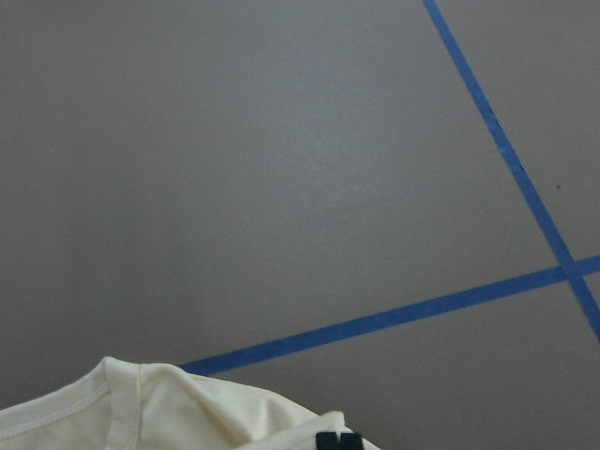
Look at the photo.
What is the distance between the camera and the surface at (563, 367)? A rough figure will do. Use a full sentence. -> The camera is separated from the surface at (563, 367) by 250 millimeters.
Compute the depth of the surface at (233, 291) in camera coordinates. A rough figure will do. Use a full sentence. -> The camera is separated from the surface at (233, 291) by 271 millimeters.
Now find how far the surface at (505, 422) is from the surface at (539, 250). A rough figure will do. Use a full sentence. -> The distance separating the surface at (539, 250) and the surface at (505, 422) is roughly 109 millimeters.
What depth does the camera see the surface at (318, 396) at? A rough figure will do. Use a full sentence. -> Relative to the camera, the surface at (318, 396) sits at a depth of 246 millimeters.
In this photo, does the surface at (505, 422) lie less than 400 millimeters from the point the shot was taken from? -> Yes
Report the point-to-point distance between the surface at (318, 249) and the surface at (187, 254). A rough figure will do. Use a full sentence. -> Measured point to point, the surface at (318, 249) and the surface at (187, 254) are 86 millimeters apart.
Where along the depth axis is the surface at (539, 250), counting from the camera? A rough figure will do. Use a full sentence. -> The estimated depth of the surface at (539, 250) from the camera is 280 millimeters.
What's the distance from my viewpoint to the surface at (318, 249)? A rough figure will do. Use a full sentence. -> Looking through the camera, the surface at (318, 249) is about 282 millimeters away.
